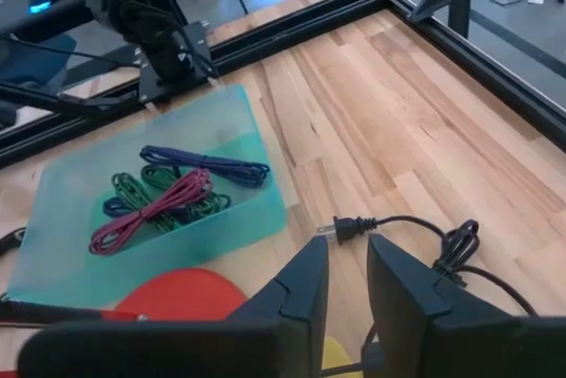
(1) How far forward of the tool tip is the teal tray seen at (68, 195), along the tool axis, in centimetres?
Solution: 27.7 centimetres
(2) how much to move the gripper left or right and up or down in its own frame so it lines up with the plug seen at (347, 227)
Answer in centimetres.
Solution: 1.7 centimetres to the right / 8.1 centimetres down
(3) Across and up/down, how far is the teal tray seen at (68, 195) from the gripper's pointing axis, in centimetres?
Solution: 30.5 centimetres to the left / 9.0 centimetres down
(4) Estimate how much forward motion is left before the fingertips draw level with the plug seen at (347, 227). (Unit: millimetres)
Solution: 177 millimetres
